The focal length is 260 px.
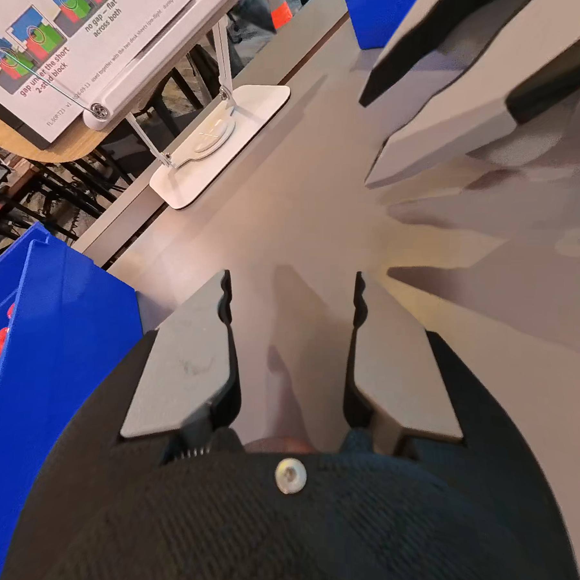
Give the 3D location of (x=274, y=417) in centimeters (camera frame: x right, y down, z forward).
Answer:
(-1.0, 8.0, 16.1)

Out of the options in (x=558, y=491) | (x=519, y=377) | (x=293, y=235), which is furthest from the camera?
(x=293, y=235)

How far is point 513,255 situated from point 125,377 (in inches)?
7.37

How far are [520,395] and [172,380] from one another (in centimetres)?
14.4

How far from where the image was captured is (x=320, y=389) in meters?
0.156

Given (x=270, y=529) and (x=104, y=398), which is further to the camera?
(x=104, y=398)

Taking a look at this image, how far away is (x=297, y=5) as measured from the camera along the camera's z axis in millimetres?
2983

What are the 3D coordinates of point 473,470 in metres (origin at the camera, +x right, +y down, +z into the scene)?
(0.038, 0.038, 0.053)

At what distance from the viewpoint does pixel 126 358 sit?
0.080m

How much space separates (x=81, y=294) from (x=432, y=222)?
27.7cm

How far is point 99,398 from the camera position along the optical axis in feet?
0.224

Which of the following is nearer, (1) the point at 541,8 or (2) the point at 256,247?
(1) the point at 541,8

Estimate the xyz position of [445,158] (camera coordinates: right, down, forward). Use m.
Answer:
(0.065, -0.055, 0.109)

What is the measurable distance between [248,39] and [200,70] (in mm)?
2259

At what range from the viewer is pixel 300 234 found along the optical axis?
22.4 cm

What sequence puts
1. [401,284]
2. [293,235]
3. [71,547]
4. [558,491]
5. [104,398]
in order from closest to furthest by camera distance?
1. [71,547]
2. [104,398]
3. [558,491]
4. [401,284]
5. [293,235]

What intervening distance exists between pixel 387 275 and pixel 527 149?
0.087 metres

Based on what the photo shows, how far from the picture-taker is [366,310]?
3.91 inches

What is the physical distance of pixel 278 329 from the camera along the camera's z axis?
0.624 feet

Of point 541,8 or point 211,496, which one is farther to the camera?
point 541,8

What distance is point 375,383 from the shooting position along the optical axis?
71 mm

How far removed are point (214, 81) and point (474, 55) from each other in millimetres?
2158

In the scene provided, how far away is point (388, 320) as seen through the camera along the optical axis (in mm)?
95
